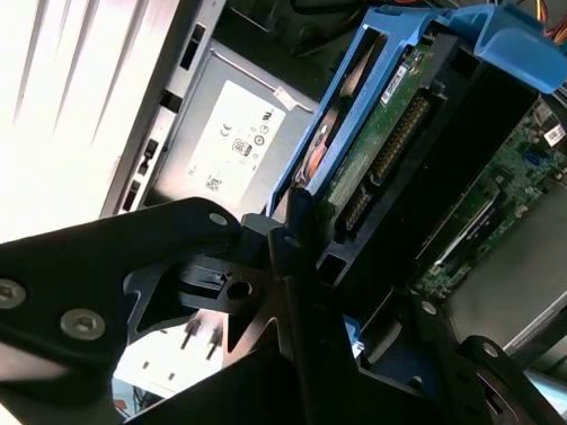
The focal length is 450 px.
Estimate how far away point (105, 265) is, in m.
0.083
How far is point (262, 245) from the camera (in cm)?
11.8
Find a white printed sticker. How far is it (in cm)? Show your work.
Position in the image: (240, 130)
Opposite edges: (202, 130), (261, 160)
Size in pixels = sqrt((261 - 202)**2 + (160 - 130)**2) = 66 px
Real size ~ 4.3 cm
Depth = focal length * real size / size in pixels = 450 * 4.3 / 66 = 29.3 cm
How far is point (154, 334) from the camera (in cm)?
60.8
